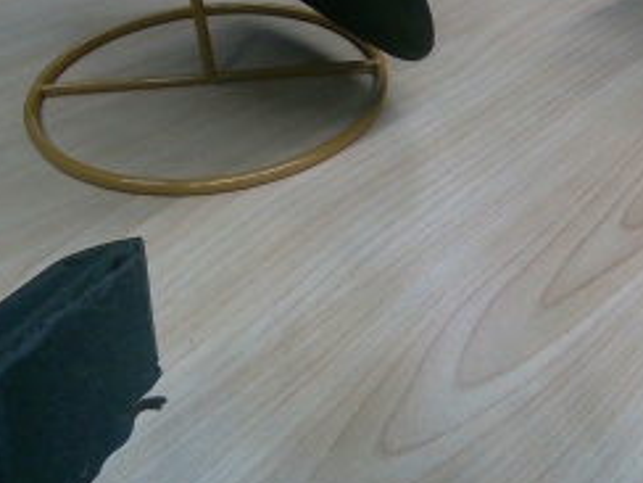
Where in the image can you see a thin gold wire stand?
(201, 98)

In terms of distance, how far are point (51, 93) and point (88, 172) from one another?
70 millimetres

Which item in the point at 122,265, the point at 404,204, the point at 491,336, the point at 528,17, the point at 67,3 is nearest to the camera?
the point at 122,265

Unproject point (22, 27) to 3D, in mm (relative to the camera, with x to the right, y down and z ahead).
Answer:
(-160, -115, 322)

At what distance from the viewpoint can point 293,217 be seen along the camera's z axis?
7.99 inches

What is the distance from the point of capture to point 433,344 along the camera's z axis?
0.162 m

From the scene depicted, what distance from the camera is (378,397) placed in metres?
0.151

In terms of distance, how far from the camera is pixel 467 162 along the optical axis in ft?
0.721

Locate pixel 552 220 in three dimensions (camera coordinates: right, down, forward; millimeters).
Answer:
(81, -7, 194)

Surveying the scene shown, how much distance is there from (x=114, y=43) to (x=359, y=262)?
0.649 ft

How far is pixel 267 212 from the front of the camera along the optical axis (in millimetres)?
205

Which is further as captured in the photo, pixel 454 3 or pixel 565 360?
pixel 454 3

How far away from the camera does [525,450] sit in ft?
0.452

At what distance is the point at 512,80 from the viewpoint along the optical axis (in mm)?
262

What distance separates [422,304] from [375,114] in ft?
0.332

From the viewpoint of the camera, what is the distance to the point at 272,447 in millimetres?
143

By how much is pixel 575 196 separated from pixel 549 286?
47mm

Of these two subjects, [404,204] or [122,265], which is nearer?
[122,265]
